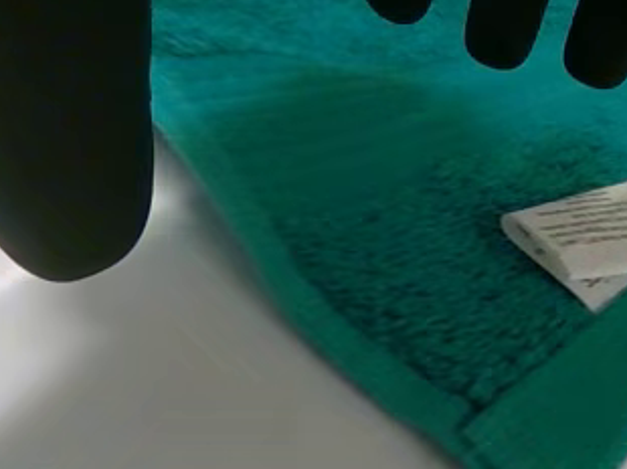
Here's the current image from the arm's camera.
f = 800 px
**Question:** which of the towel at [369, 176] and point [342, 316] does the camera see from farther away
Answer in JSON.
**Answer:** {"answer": "towel at [369, 176]"}

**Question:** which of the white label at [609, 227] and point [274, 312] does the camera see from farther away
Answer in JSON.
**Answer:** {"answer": "white label at [609, 227]"}

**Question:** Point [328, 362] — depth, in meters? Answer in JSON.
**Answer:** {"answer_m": 0.128}

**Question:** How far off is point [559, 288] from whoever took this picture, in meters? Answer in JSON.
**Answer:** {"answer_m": 0.156}

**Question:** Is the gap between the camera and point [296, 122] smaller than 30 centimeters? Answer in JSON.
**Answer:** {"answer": true}

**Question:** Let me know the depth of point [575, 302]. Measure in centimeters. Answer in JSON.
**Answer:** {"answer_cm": 15.4}

